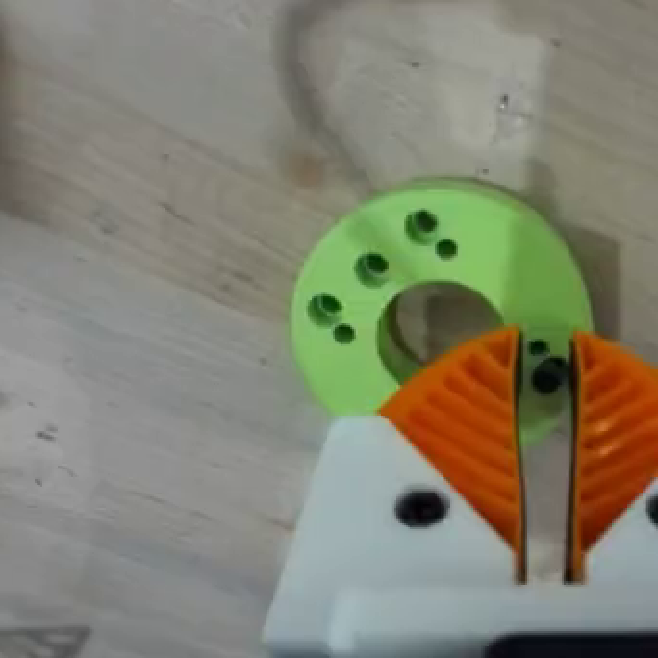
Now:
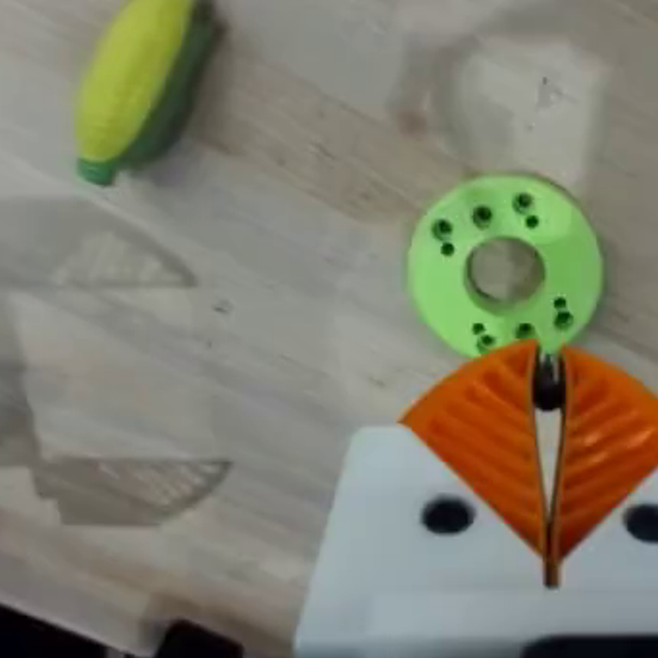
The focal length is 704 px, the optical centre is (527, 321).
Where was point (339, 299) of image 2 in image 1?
[218, 417]
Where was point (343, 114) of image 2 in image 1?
[196, 155]
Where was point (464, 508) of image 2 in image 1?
on the gripper
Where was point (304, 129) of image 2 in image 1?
[139, 179]
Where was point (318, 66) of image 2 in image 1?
[148, 83]
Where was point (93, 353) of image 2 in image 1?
out of view
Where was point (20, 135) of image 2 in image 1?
out of view
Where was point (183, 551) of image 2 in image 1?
out of view
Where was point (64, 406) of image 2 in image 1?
out of view
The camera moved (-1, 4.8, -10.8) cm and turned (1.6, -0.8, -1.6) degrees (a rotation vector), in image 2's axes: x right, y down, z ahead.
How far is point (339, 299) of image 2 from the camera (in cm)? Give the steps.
Match in image 1: (218, 417)
Lens distortion: small
Without the rotation = (218, 417) rotated by (-1.6, 0.8, 1.6) degrees = (226, 428)
Disparity in y = 428 - 299 = 129 px
Pixels from centre = 428 - 321 = 107 px
Depth = (focal length × move down - pixels from centre × move ahead) / disparity = (704 × 4.8 - 107 × (-10.8)) / 129 = (3379.2 - (-1155.6)) / 129 = 4534.8 / 129 = 35.2 cm
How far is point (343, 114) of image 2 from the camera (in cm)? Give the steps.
Match in image 1: (196, 155)
Lens distortion: small
Without the rotation = (196, 155) rotated by (-1.6, 0.8, 1.6) degrees = (214, 168)
Disparity in x = 214 - 343 = -129 px
Pixels from centre = 214 - 527 = -313 px
Depth = (focal length × move right - pixels from centre × move ahead) / disparity = (704 × (-1) - (-313) × (-10.8)) / (-129) = (-704 - 3380.4) / (-129) = -4084.4 / (-129) = 31.7 cm
